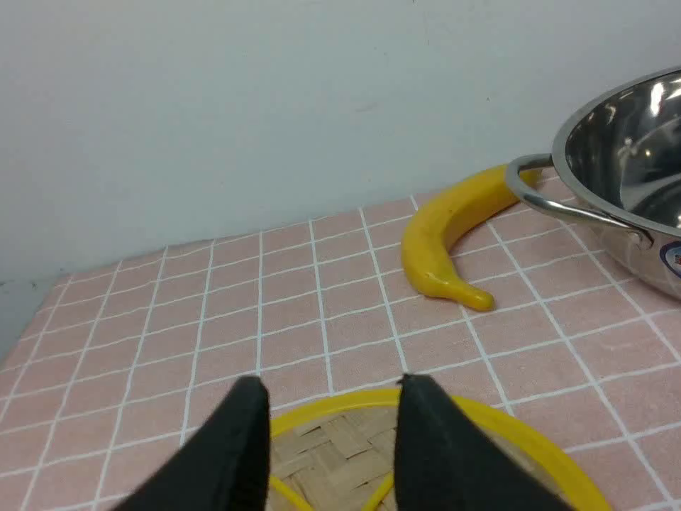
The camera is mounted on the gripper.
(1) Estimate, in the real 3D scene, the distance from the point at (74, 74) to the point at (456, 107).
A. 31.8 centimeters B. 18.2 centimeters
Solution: A
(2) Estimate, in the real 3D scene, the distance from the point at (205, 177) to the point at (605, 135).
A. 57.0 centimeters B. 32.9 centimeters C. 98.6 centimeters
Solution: B
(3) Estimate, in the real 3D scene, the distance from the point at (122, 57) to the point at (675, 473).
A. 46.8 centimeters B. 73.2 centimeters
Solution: A
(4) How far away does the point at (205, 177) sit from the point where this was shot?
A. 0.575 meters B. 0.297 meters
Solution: A
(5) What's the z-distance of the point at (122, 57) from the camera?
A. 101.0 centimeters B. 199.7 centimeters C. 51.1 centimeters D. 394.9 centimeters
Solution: C
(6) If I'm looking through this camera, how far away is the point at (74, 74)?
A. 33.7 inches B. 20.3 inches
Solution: B
